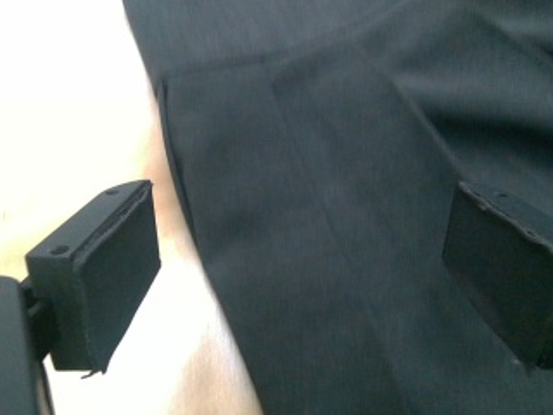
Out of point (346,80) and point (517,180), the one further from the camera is point (346,80).
